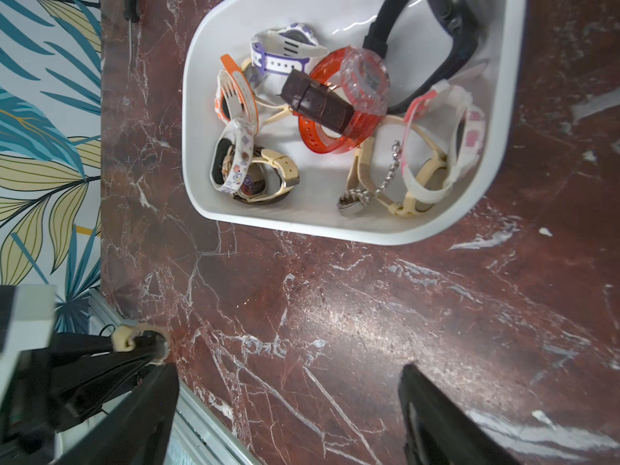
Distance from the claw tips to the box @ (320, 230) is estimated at 0.09 meters.
